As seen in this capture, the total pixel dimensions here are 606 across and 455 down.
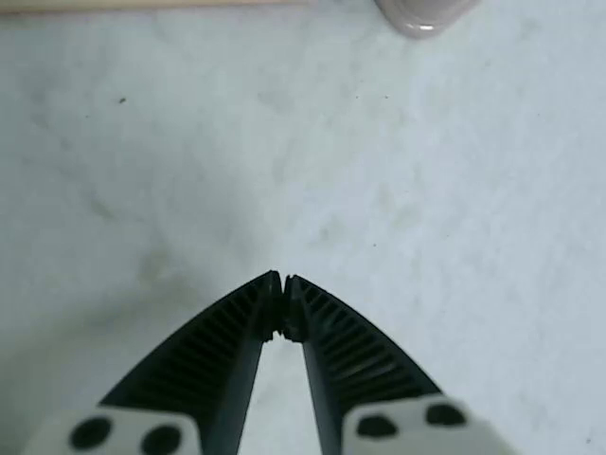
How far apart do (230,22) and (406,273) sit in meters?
0.13

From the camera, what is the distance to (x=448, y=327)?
0.20 metres

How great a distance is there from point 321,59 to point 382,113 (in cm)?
3.5

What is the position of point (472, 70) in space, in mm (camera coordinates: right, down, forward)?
(78, -77, 209)

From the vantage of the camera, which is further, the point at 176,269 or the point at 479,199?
the point at 479,199

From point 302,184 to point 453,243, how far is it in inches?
3.18

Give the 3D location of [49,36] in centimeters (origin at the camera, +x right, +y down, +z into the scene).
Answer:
(-8.6, -6.3, 14.0)

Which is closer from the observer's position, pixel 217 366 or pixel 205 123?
pixel 217 366

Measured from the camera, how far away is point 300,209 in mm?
172

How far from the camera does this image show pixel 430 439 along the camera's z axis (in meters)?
0.08

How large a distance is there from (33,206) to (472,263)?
18.3 cm

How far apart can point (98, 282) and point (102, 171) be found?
3.7 centimetres

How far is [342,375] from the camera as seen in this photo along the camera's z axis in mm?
93

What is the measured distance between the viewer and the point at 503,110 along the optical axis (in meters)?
0.22

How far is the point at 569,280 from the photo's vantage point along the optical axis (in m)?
0.24

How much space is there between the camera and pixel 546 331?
23.1 cm

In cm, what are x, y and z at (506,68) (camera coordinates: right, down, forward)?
(9.9, -8.1, 21.9)

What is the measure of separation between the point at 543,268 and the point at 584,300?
3.9cm

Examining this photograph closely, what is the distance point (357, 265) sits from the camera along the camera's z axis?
0.18 m

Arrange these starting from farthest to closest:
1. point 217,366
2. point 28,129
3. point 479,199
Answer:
point 479,199 → point 28,129 → point 217,366

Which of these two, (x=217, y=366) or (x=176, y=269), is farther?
(x=176, y=269)

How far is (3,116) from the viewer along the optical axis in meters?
0.13

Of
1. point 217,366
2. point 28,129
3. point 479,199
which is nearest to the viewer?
point 217,366
